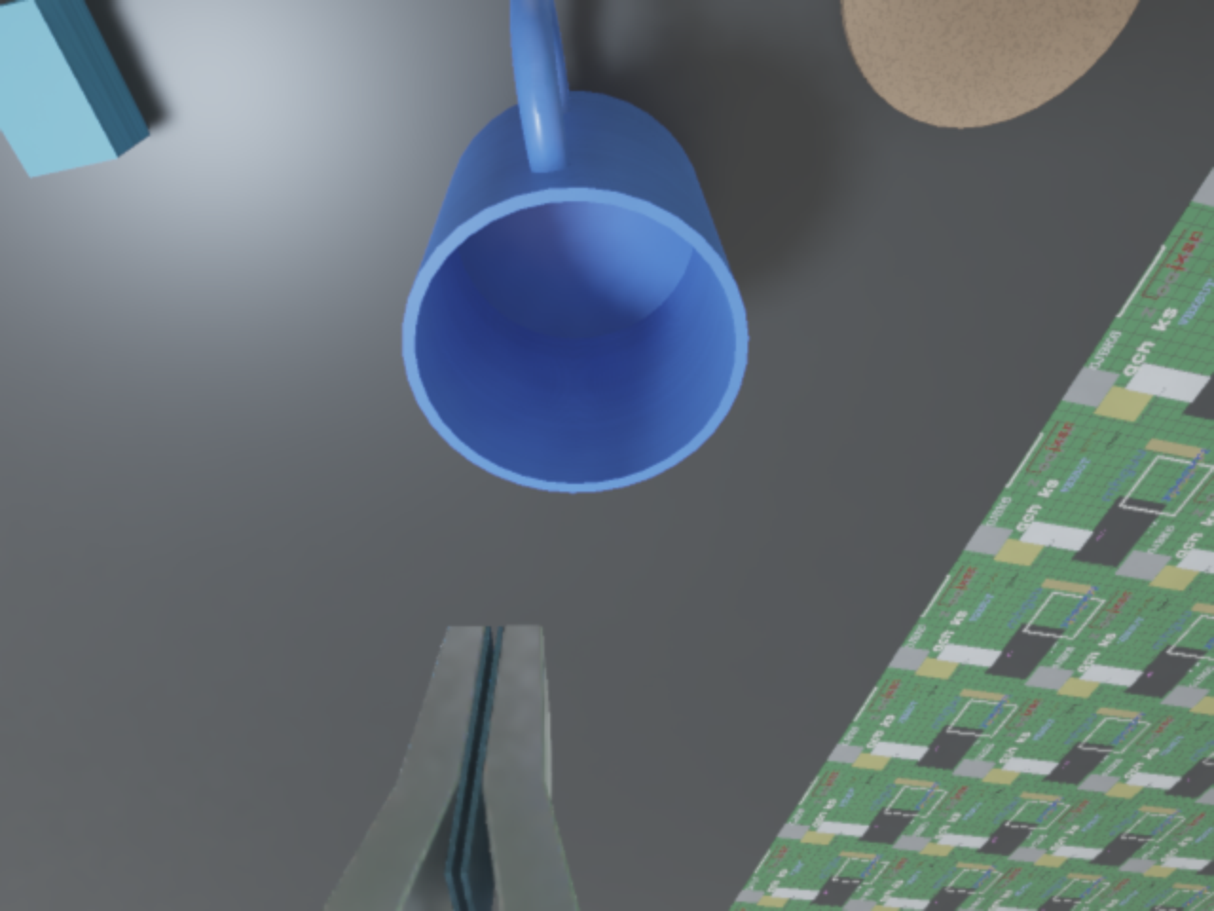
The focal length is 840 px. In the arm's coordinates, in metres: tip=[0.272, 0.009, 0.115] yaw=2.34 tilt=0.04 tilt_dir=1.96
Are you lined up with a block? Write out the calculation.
Block: pixel (61, 88)
Going straight down, the gripper lands at: (542, 192)
Gap right in the image ~ -0.132 m
Gap up in the image ~ 0.040 m
Image right, in the arm's axes = (cos(yaw), sin(yaw)) = (cos(2.34), sin(2.34)) = (-0.696, 0.718)
Image up, in the arm's axes = (-sin(yaw), cos(yaw)) = (-0.718, -0.696)
Move = gap right * image right + gap up * image up = -0.132 * (-0.696, 0.718) + 0.040 * (-0.718, -0.696) = (0.063, -0.123) m
New position = tip + move = (0.272, 0.009) + (0.063, -0.123) = (0.335, -0.114) m
Distance to move = sqrt(0.063**2 + (-0.123)**2) = 0.138 m
Lined up (within 0.02 m)? 0.138 >= 0.02, so no
